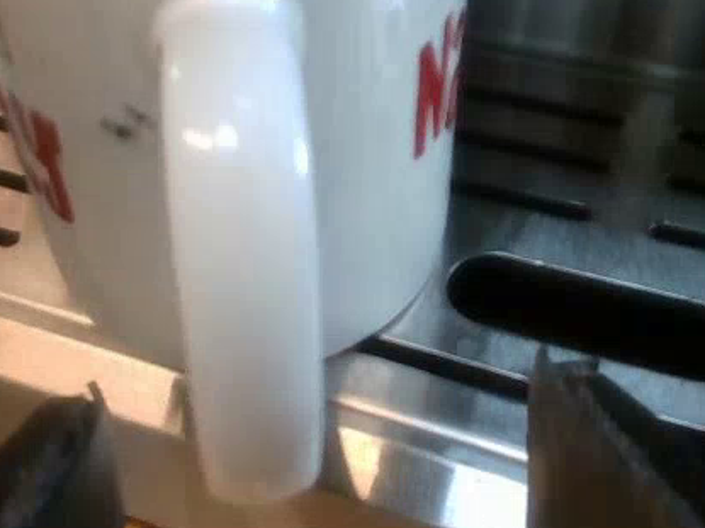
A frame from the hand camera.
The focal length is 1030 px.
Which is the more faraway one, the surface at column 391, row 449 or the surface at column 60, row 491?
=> surface at column 391, row 449
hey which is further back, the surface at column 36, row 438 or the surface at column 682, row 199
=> surface at column 682, row 199
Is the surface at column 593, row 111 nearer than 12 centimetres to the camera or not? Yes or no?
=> No.
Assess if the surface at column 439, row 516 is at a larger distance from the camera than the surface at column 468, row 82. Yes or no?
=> No.
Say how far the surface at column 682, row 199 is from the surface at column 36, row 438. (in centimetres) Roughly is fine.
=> 16
